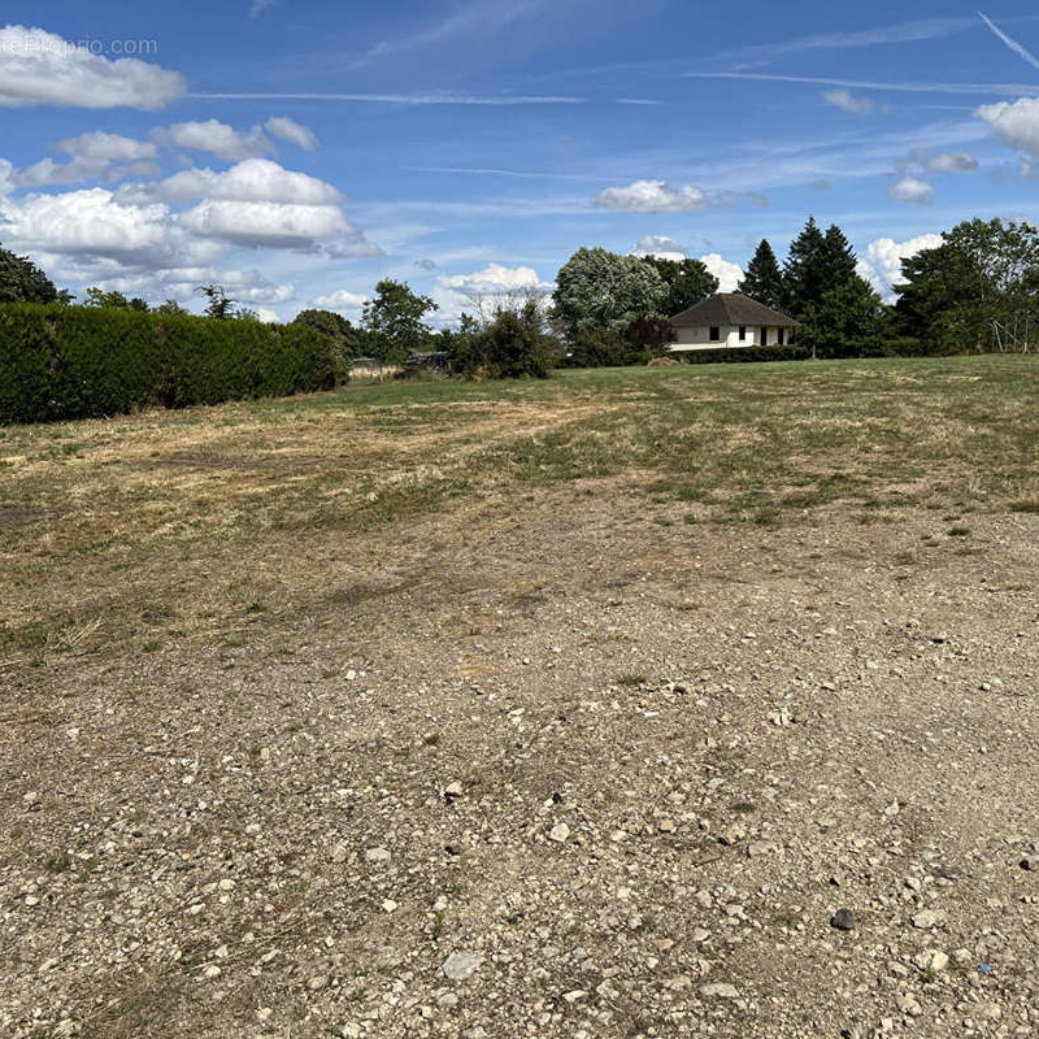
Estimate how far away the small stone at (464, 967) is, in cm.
258.1
